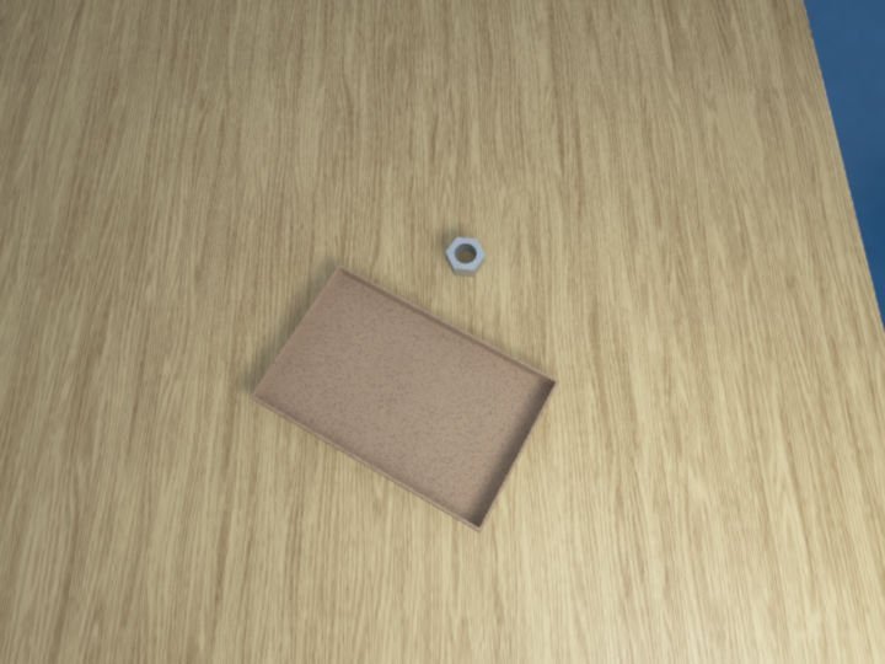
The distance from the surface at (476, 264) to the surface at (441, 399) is 128 millimeters.
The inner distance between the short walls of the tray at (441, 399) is 221 millimeters.
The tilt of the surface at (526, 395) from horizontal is 0°.
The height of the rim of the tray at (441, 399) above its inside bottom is 15 millimeters.
